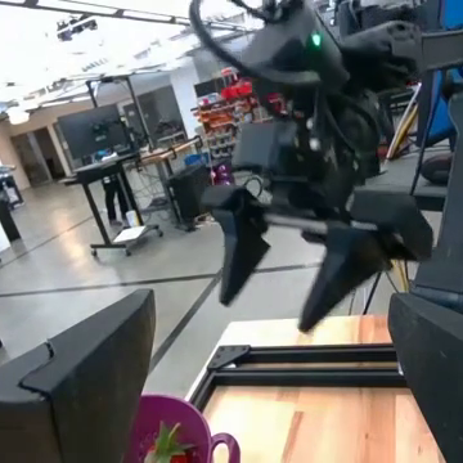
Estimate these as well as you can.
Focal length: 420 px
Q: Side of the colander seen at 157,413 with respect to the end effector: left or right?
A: left
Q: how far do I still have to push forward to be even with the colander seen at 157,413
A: roughly 0.174 m
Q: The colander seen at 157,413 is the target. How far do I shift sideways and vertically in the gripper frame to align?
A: 0.075 m left / 0.199 m down
